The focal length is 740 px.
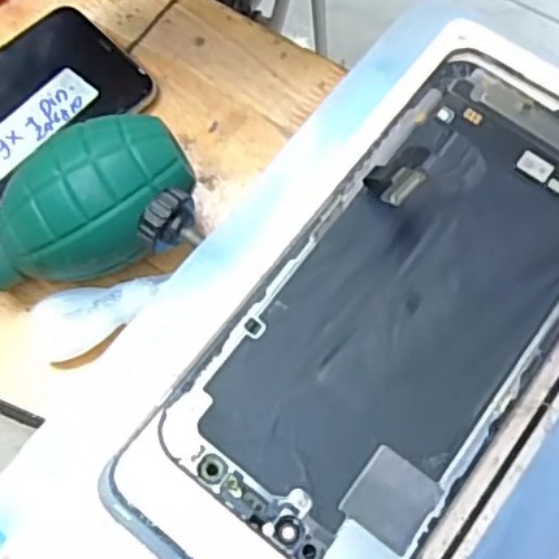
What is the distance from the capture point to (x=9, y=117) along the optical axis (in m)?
0.341

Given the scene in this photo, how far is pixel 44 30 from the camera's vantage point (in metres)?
0.359

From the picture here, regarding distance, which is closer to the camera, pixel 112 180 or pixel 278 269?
pixel 278 269

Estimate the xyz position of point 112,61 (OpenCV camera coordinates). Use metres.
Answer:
(-0.083, -0.108, 0.357)

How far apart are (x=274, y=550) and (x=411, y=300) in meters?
0.066

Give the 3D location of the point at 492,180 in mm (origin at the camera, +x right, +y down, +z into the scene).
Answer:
(54, -26, 193)

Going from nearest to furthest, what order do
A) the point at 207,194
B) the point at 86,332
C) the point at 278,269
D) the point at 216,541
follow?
the point at 216,541
the point at 278,269
the point at 86,332
the point at 207,194

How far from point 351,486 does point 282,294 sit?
0.153ft

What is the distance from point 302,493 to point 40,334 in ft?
0.599

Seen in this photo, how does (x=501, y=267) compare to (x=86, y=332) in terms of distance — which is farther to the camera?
(x=86, y=332)

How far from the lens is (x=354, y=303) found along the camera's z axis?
18.1cm

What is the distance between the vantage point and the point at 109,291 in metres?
0.309

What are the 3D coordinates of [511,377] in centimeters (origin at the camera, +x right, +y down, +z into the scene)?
(5.3, 2.2, 17.6)

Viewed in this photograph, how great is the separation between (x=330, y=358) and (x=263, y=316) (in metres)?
0.019

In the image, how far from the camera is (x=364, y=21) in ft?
4.050

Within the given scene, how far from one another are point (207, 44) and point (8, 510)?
272 millimetres

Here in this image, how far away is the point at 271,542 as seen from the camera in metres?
0.163

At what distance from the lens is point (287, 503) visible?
0.165 m

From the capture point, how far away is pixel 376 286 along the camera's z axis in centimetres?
18.3

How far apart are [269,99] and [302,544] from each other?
0.816 feet

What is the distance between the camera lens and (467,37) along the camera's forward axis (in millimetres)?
213

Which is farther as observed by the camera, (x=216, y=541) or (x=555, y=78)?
(x=555, y=78)

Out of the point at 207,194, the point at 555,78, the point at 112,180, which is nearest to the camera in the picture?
the point at 555,78
